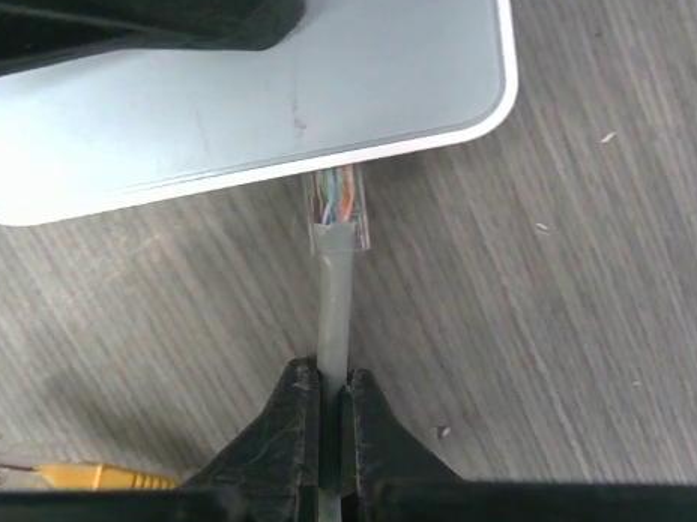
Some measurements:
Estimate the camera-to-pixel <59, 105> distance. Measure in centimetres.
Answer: 11.2 centimeters.
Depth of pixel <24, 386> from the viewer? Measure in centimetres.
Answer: 14.3 centimeters.
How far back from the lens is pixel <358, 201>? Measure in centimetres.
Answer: 13.0 centimeters.
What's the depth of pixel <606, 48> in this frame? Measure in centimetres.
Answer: 14.6 centimeters.
